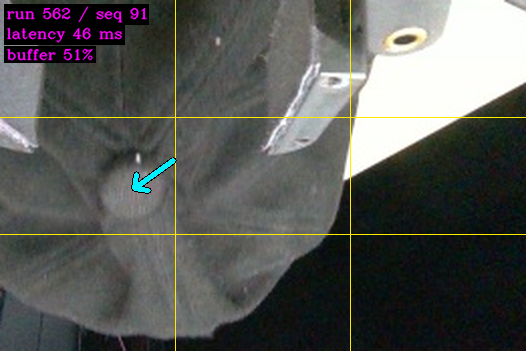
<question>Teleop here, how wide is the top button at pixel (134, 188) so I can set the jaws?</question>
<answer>I'd say 1.9cm.</answer>
